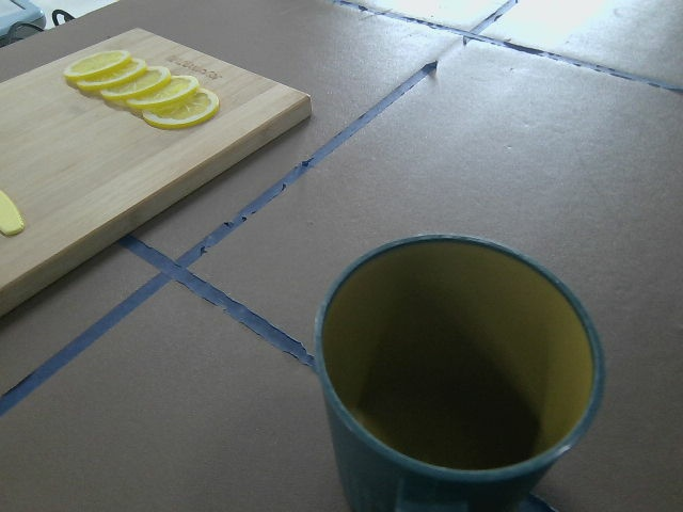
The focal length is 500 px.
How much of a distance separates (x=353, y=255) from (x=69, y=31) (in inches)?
18.16

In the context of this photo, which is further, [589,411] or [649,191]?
[649,191]

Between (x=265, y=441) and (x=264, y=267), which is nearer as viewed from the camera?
(x=265, y=441)

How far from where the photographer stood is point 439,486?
0.399 ft

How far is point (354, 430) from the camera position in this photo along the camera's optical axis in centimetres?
12.8

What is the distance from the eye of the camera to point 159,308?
0.903 feet

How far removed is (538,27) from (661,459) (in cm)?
45.0

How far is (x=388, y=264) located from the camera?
174mm

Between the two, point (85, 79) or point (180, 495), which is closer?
point (180, 495)

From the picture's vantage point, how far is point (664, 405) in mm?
227

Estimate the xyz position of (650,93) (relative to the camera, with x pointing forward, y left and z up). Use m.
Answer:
(0.416, -0.260, 0.140)

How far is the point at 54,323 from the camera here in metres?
0.27

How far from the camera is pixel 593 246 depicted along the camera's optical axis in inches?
11.69

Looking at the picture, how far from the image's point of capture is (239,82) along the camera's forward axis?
1.375ft

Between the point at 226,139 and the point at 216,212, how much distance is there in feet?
0.21

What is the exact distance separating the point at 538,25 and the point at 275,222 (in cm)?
38.6

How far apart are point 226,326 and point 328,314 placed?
0.12 meters

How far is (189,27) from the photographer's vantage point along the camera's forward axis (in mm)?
538

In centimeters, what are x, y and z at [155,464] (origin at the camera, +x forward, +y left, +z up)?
(21.6, 8.1, -9.0)

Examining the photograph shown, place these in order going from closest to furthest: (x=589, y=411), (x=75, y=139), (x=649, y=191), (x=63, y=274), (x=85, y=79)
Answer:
(x=589, y=411) < (x=63, y=274) < (x=649, y=191) < (x=75, y=139) < (x=85, y=79)

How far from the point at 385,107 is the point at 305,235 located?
16.2 cm

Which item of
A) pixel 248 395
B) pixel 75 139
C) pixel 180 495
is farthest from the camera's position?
pixel 75 139

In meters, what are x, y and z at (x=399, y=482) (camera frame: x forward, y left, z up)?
(0.128, -0.015, -0.058)
